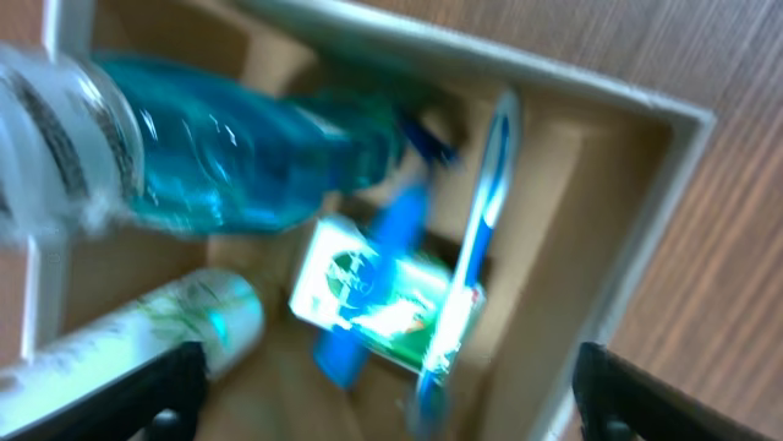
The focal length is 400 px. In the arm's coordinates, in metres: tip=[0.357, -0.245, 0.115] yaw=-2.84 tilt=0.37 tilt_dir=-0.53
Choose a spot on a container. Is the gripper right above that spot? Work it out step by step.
Container: at (575, 175)
Where the gripper would land: (449, 244)
Gap right in the image: about 0.060 m
Gap up in the image: about 0.038 m
Image right, in the arm's axes = (cos(yaw), sin(yaw)) = (cos(-2.84), sin(-2.84)) = (-0.955, -0.297)
Image up, in the arm's axes = (-sin(yaw), cos(yaw)) = (0.297, -0.955)
Move = gap right * image right + gap up * image up = 0.060 * (-0.955, -0.297) + 0.038 * (0.297, -0.955) = (-0.046, -0.054) m
New position = tip + move = (0.357, -0.245) + (-0.046, -0.054) = (0.311, -0.299) m
Length of the move = sqrt((-0.046)^2 + (-0.054)^2) = 0.071 m
Lined up (within 0.02 m)? 0.071 >= 0.02, so no
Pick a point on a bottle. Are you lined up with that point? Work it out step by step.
Bottle: at (248, 153)
Where the gripper would land: (449, 244)
Gap right in the image: about -0.034 m
Gap up in the image: about 0.048 m
Image right, in the arm's axes = (cos(yaw), sin(yaw)) = (cos(-2.84), sin(-2.84)) = (-0.955, -0.297)
Image up, in the arm's axes = (-sin(yaw), cos(yaw)) = (0.297, -0.955)
Move = gap right * image right + gap up * image up = -0.034 * (-0.955, -0.297) + 0.048 * (0.297, -0.955) = (0.047, -0.036) m
New position = tip + move = (0.357, -0.245) + (0.047, -0.036) = (0.404, -0.281) m
Length of the move = sqrt(0.047^2 + (-0.036)^2) = 0.059 m
Lined up (within 0.02 m)? 0.059 >= 0.02, so no
